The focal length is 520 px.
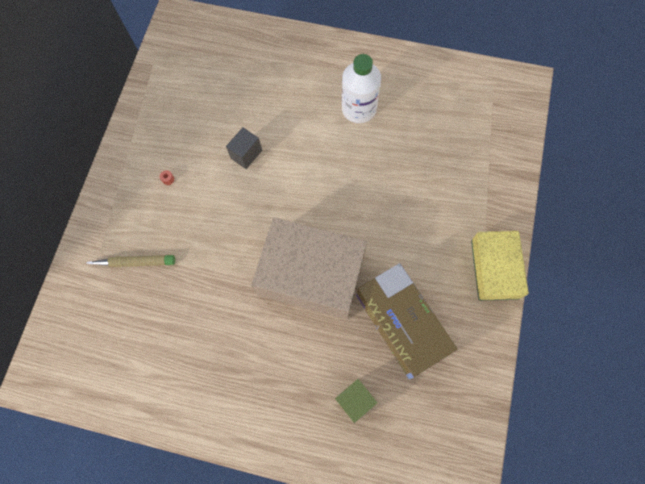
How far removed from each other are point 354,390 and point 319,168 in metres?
0.363

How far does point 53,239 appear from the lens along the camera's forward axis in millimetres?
1042

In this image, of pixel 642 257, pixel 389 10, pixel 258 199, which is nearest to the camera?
pixel 258 199

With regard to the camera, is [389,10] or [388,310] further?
[389,10]

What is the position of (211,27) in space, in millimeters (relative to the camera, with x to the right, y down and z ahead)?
(-205, -398, 962)

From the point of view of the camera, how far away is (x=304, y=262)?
74.6cm

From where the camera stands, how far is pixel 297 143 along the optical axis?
2.906 feet

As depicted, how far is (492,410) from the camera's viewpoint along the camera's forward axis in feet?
2.461

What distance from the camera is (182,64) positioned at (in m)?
0.938

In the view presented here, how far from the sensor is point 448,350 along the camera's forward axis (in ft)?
2.371

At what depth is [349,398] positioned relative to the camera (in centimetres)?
71.8

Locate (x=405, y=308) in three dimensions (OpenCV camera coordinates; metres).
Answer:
(0.119, 0.095, 0.741)

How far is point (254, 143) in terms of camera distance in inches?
33.05

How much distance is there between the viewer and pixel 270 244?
29.72 inches

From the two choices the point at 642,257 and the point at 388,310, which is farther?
the point at 642,257

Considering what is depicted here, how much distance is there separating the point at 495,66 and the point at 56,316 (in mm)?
844

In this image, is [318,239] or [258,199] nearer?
[318,239]

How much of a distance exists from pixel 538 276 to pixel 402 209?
768 millimetres

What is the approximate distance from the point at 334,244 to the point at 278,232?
84 millimetres

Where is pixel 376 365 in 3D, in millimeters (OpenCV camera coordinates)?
(80, 183, 773)

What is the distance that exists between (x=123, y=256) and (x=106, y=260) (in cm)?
2.6

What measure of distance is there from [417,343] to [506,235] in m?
0.221

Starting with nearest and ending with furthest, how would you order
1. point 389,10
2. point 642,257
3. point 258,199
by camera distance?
point 258,199 → point 642,257 → point 389,10
